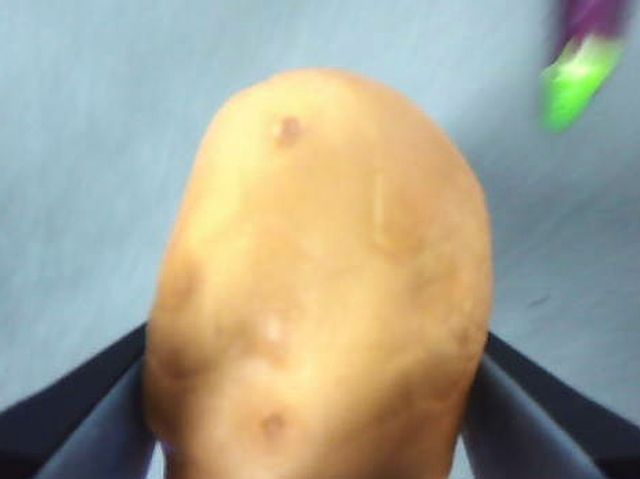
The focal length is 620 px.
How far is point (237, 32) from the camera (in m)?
0.288
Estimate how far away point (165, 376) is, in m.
0.092
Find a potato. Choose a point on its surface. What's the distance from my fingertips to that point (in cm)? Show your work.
Where the fingertips would meet: at (317, 327), depth: about 13.4 cm
Potato: at (317, 327), depth: about 8.0 cm
Forward = object depth - fingertip depth = 8.0 - 13.4 = -5.4 cm
Right of the fingertips: about 0.0 cm
Down from the fingertips: about -1.0 cm
Total distance = sqrt(forward^2 + right^2 + down^2) = sqrt((-5.4)^2 + 0.0^2 + (-1.0)^2) = 5.5 cm
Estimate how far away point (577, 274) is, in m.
0.277
